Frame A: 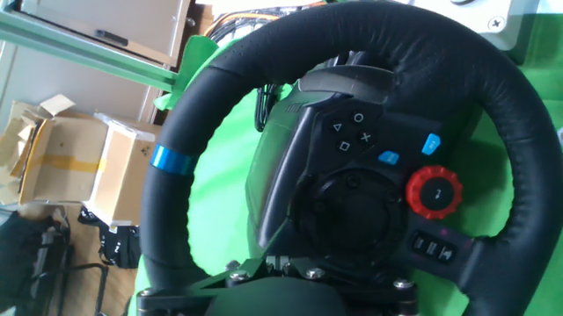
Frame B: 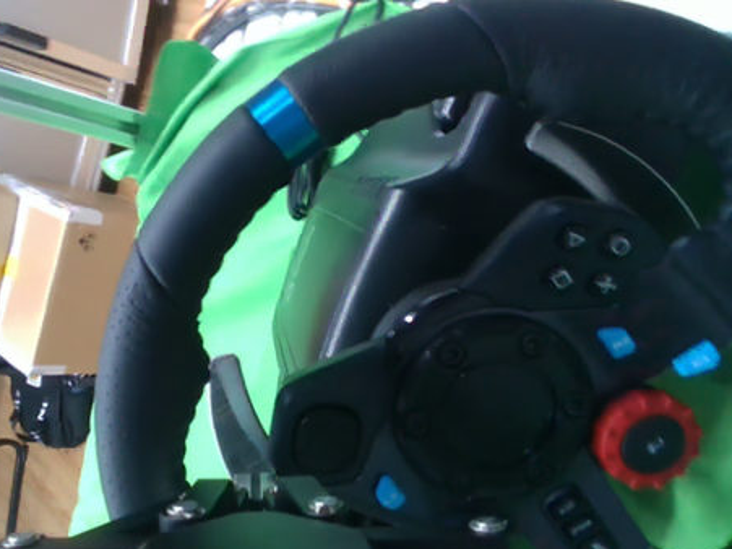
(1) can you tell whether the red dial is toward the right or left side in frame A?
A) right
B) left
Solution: A
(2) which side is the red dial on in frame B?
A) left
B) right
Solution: B
